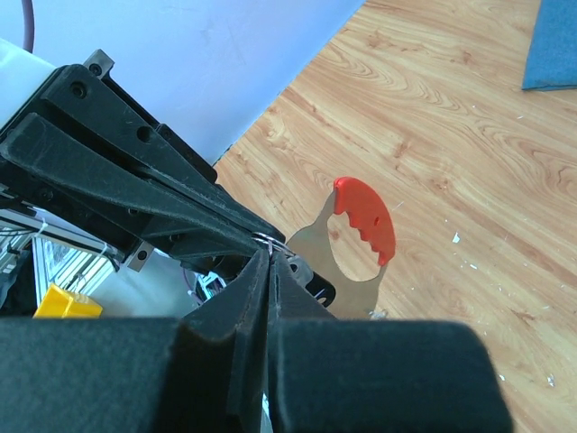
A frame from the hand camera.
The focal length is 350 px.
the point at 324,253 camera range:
7.4 inches
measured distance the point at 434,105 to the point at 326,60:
10.6 inches
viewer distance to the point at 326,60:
28.5 inches
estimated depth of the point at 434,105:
21.7 inches
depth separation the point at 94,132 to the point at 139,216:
1.3 inches
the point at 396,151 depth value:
21.9 inches
